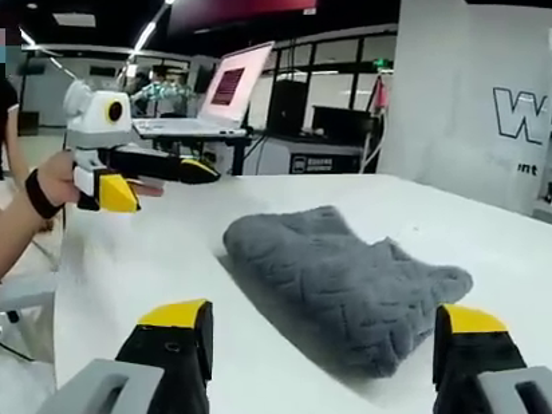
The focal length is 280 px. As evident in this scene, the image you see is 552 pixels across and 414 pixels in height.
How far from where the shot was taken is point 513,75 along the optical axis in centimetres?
171.0

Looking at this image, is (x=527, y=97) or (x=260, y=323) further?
(x=527, y=97)

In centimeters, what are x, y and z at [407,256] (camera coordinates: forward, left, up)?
(34.6, -17.3, -7.0)

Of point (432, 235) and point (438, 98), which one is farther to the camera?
point (438, 98)

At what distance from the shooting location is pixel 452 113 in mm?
2244

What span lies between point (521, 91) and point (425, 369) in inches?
110.65

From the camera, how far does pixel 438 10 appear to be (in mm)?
2136

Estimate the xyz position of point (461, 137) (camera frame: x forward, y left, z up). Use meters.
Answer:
(2.207, -1.745, 0.634)

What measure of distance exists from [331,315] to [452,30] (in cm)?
317.5

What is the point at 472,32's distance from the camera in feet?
6.325

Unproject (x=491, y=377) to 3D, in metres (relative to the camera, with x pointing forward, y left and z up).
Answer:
(0.046, -0.051, -0.046)

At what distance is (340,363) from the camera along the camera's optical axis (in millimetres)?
191

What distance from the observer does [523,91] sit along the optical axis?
1670 mm

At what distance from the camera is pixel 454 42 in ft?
6.856

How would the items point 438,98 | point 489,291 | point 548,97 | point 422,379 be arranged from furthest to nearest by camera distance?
1. point 438,98
2. point 548,97
3. point 489,291
4. point 422,379

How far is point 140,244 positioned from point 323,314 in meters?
0.215

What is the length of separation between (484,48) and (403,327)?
118.12 inches

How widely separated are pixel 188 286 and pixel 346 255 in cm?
18.8

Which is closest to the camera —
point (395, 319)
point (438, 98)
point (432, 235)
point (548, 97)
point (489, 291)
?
point (395, 319)

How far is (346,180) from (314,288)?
2.496ft

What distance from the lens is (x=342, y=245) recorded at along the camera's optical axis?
35.7cm

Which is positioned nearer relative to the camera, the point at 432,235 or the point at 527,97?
the point at 432,235

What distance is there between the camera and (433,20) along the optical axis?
2.218 meters
